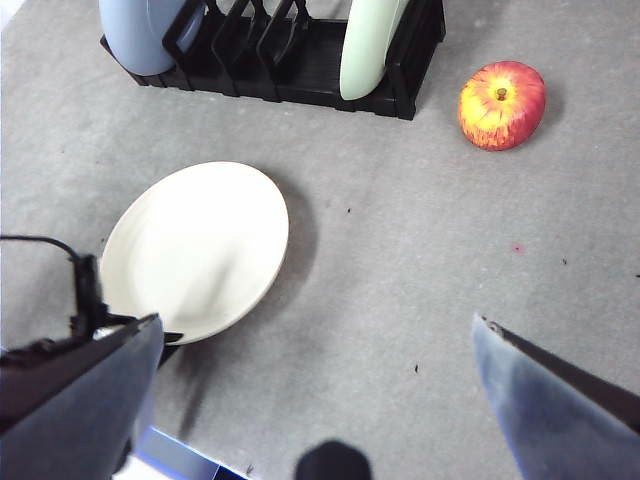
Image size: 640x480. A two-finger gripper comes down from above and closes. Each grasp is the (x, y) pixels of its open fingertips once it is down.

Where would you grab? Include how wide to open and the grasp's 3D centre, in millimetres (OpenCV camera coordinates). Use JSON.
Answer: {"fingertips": [[446, 115], [556, 109]], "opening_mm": 90, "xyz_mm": [151, -111, 400]}

